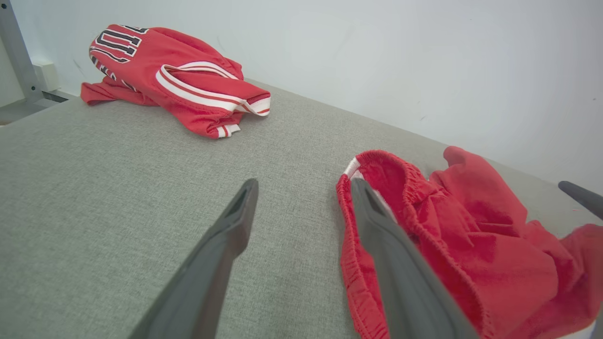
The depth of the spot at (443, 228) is 19.4 cm.
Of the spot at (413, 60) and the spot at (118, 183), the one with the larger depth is the spot at (413, 60).
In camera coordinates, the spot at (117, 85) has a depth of 29.3 cm.
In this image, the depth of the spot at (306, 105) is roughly 41.8 cm.
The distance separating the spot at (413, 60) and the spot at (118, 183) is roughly 65.0 cm.
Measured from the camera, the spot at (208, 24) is 58.0 cm away.
